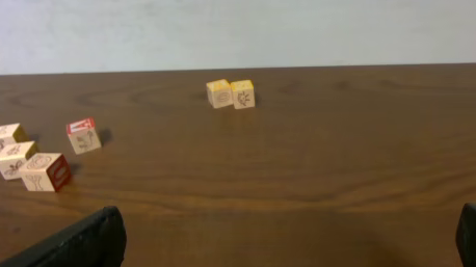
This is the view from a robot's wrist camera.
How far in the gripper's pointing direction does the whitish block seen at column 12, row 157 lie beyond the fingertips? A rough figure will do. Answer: 23 cm.
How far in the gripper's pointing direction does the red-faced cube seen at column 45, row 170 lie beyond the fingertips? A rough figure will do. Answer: 21 cm.
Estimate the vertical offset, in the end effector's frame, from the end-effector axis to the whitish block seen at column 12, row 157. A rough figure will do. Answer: Down by 12 cm.
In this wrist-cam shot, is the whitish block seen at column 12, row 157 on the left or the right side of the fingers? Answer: Left.
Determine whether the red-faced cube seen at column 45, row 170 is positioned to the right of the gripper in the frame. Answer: No.
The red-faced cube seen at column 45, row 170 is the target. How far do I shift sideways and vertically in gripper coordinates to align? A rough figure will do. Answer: Left by 24 cm / down by 12 cm.
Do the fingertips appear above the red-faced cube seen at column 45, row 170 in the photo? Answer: No.
